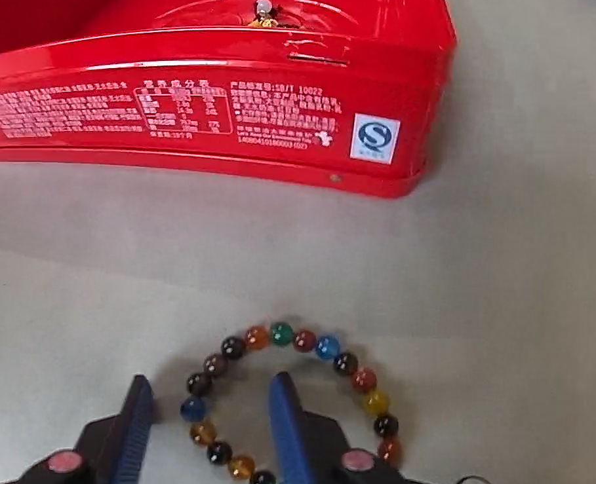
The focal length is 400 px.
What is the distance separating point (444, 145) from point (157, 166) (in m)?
0.129

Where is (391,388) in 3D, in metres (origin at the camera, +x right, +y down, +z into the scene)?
(0.031, 0.045, 0.119)

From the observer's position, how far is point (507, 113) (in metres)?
0.194

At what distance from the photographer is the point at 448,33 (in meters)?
0.109

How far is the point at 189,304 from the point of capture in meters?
0.132

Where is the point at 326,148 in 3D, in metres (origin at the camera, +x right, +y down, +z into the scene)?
(0.011, -0.033, 0.140)

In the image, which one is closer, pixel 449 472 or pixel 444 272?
pixel 449 472

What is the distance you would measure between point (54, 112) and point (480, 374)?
190 mm

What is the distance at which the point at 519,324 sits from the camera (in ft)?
0.432

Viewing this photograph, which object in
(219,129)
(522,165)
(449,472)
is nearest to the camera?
(449,472)

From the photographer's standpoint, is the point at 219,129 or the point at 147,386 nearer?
the point at 147,386

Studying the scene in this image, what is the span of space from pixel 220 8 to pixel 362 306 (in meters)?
0.231

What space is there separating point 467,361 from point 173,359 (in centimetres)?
9.9

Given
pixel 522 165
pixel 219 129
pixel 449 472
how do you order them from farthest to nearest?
pixel 522 165
pixel 219 129
pixel 449 472

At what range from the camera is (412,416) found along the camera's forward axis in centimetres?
11.4

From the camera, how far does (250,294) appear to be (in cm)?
13.4

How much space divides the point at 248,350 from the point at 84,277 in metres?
0.070

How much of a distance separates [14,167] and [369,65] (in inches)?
6.95

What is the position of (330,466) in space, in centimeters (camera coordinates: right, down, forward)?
(0.9, 4.6, 7.5)

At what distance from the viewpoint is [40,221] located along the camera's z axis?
0.150 m

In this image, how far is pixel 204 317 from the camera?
13.0 centimetres

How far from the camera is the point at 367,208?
0.155 m
